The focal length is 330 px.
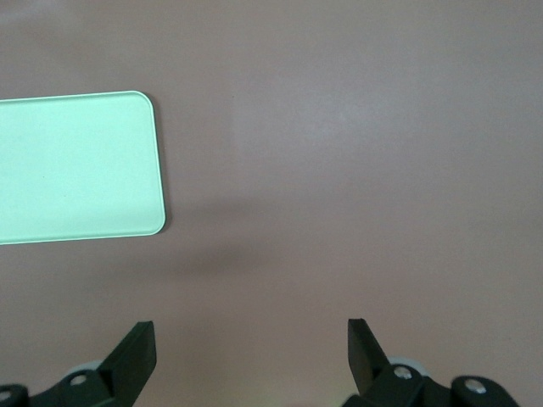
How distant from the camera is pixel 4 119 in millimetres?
594

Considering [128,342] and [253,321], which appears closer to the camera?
[128,342]

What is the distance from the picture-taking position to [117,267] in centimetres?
64.4

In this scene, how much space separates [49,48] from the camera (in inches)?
22.95

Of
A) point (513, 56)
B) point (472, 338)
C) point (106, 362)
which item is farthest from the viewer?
point (472, 338)

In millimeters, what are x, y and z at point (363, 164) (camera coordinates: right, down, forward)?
(166, -74, 607)

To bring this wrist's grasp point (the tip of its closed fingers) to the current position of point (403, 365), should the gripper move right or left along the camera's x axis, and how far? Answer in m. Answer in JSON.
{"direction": "right", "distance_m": 0.053}

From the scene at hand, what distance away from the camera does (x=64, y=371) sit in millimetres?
679

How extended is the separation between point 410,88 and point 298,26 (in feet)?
0.747

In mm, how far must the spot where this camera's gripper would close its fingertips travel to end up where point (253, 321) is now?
524

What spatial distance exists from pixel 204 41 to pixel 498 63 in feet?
1.713

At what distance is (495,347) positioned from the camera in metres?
0.658

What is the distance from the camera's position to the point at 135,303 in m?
0.655

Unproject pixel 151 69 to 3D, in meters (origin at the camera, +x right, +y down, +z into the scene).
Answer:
(-0.220, -0.244, 0.587)

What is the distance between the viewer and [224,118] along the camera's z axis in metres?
0.598

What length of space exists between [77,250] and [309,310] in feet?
1.547

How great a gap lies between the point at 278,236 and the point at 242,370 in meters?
0.296

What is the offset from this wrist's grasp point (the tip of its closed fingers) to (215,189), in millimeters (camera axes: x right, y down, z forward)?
(-98, -89, 455)

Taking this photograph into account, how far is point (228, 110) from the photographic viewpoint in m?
0.596

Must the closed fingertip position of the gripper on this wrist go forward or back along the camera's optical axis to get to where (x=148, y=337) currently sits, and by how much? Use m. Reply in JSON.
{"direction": "back", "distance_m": 0.024}

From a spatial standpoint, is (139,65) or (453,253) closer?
(139,65)

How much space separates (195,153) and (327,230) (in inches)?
11.24

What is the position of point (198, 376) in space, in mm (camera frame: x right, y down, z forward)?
(-155, 356, 677)

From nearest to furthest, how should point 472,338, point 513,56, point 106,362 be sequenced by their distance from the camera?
point 106,362, point 513,56, point 472,338

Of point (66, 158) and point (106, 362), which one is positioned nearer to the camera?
point (106, 362)

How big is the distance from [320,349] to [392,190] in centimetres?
35.0

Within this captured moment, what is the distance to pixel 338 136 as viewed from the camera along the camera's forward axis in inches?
23.64
